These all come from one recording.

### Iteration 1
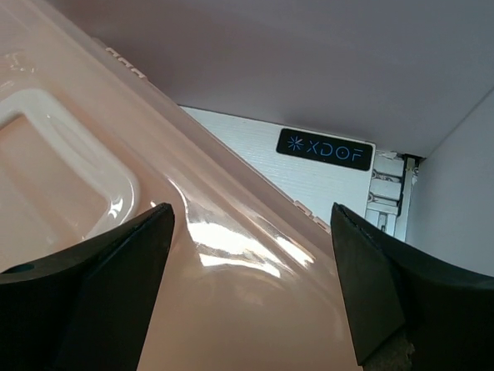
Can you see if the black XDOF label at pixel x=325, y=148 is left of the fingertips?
No.

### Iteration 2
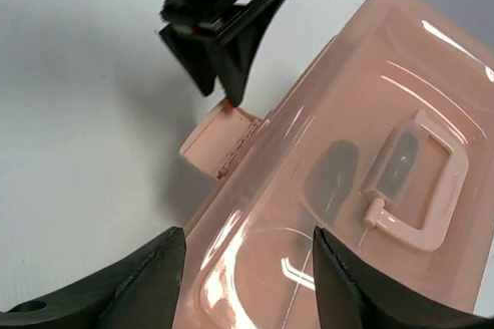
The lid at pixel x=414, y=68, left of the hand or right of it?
Right.
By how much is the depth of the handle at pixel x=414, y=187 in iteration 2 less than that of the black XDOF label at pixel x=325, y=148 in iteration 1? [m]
0.084 m.
